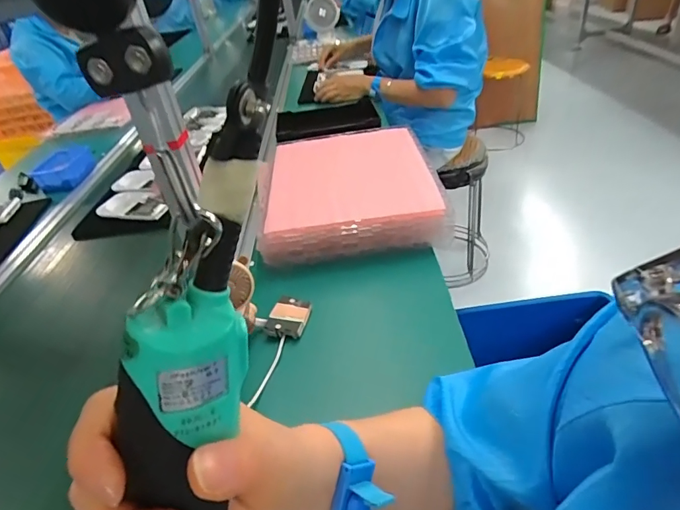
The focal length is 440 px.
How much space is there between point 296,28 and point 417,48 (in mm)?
832

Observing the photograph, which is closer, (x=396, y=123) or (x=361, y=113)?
(x=361, y=113)

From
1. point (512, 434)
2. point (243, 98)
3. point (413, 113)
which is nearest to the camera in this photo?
point (243, 98)

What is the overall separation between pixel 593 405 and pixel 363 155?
0.690 meters

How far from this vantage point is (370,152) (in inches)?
33.54

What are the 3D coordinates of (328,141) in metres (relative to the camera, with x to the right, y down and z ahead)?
(-0.023, -0.234, 0.913)

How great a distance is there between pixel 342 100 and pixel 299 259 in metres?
0.730

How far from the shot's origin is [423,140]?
4.458 feet

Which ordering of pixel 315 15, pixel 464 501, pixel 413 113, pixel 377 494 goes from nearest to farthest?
pixel 377 494 < pixel 464 501 < pixel 413 113 < pixel 315 15

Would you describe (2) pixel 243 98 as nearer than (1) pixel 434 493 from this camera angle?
Yes

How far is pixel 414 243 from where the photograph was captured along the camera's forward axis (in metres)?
0.687

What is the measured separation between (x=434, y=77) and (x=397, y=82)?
101mm

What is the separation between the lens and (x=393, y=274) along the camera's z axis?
670 mm

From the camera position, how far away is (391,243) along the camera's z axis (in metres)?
0.684

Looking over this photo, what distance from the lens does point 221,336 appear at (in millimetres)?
151

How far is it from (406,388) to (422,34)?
0.878 metres

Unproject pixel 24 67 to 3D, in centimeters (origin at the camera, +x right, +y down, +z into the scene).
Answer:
(-106.4, -63.5, 149.0)

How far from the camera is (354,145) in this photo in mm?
883

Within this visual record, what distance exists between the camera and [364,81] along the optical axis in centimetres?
122.2

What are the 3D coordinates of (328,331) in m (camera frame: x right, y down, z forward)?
(-0.018, 0.115, 0.660)

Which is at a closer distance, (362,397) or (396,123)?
(362,397)

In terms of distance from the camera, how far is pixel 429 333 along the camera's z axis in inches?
25.85

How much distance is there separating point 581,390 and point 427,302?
1.388 feet
